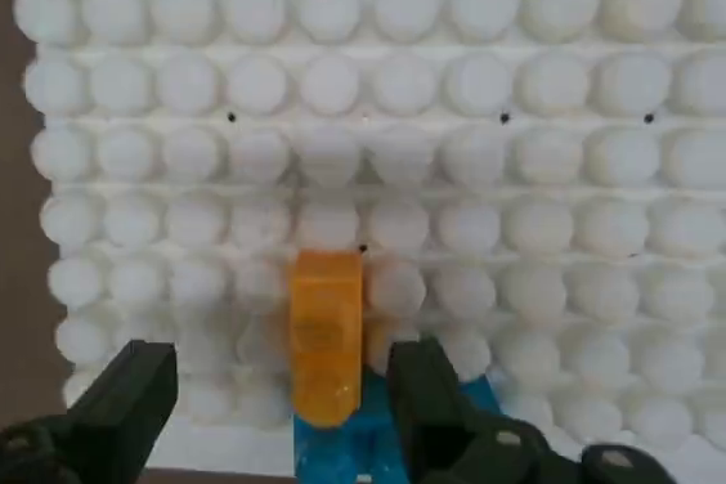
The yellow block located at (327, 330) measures 31 mm across.
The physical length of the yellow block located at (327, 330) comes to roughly 74 mm.
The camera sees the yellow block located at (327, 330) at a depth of 198 mm.
